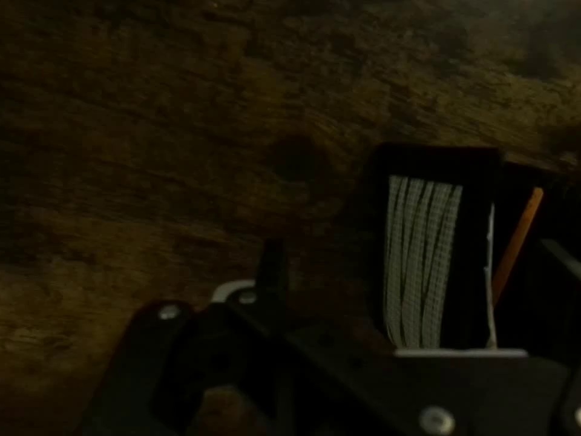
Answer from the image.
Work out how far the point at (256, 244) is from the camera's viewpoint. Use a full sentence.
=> The camera depth at the point at (256, 244) is 24.9 cm.
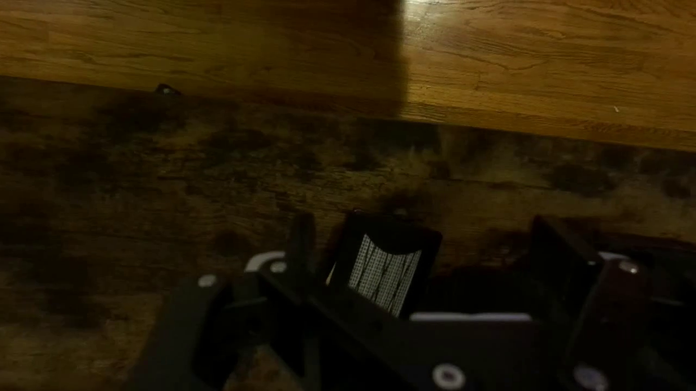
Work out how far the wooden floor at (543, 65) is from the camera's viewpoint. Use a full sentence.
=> The camera depth at the wooden floor at (543, 65) is 113.0 cm.
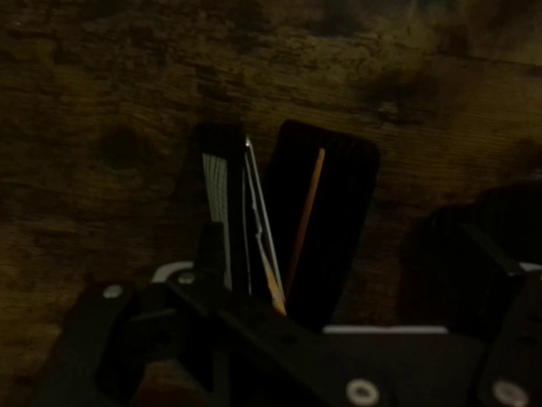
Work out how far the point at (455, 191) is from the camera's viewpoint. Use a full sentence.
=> The camera depth at the point at (455, 191) is 27.5 cm.
